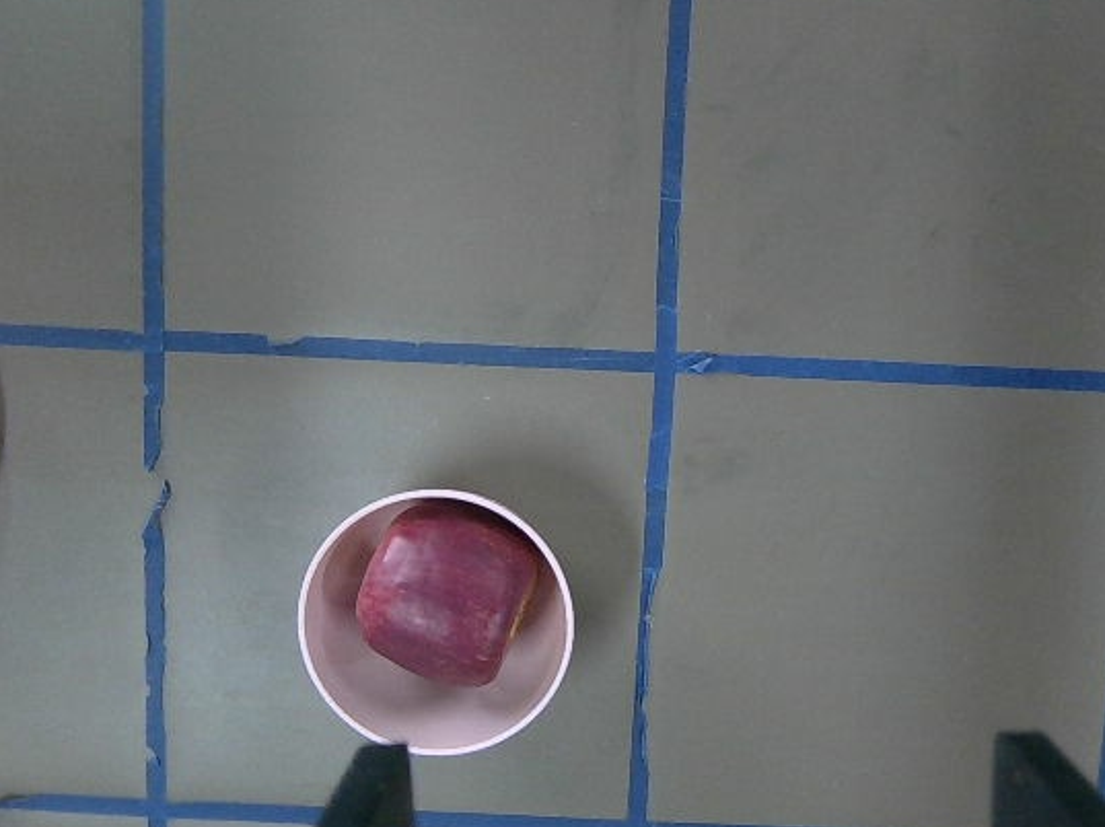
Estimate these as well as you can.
The small pink bowl is roughly 4.7 inches across.
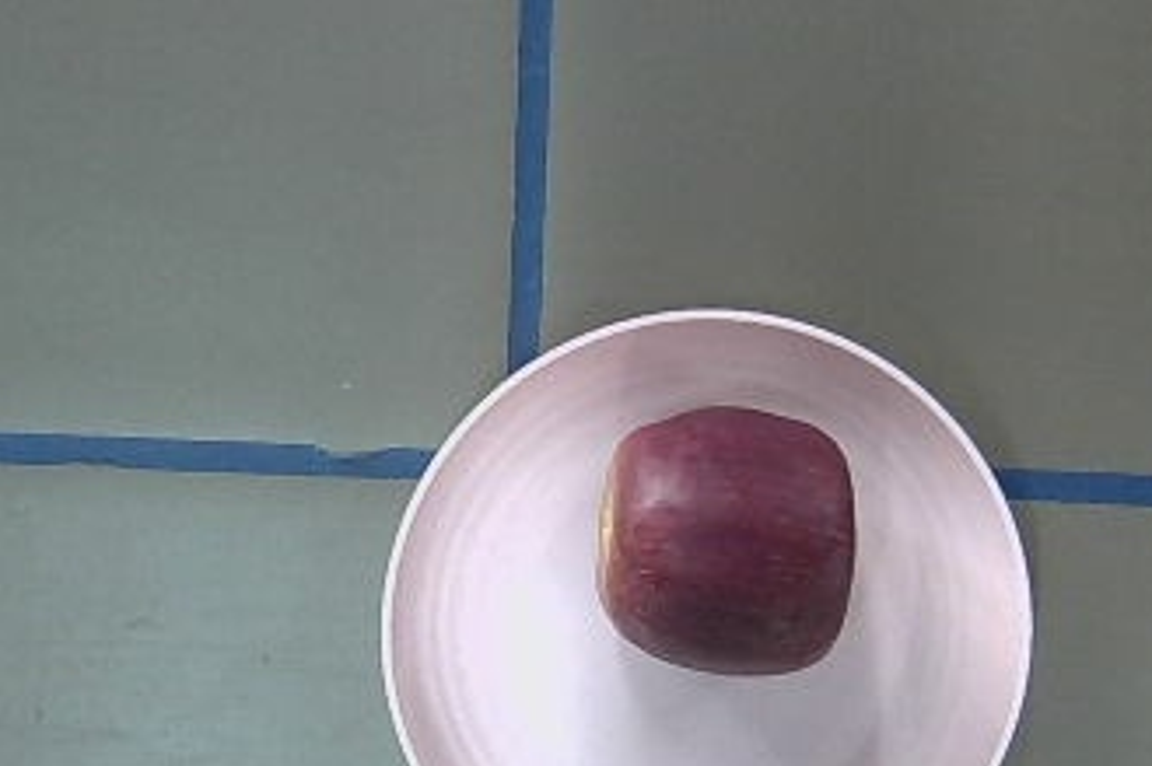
The dark-red apple is roughly 2.7 inches across.
